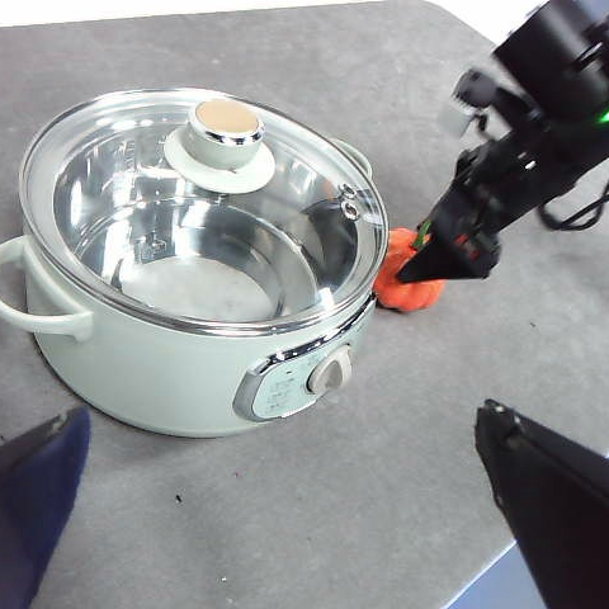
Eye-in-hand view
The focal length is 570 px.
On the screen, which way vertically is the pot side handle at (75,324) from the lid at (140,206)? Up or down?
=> down
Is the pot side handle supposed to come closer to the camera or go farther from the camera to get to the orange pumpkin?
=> farther
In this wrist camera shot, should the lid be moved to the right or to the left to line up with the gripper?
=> right
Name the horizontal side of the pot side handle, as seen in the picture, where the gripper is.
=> right
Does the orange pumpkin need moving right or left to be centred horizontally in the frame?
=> left
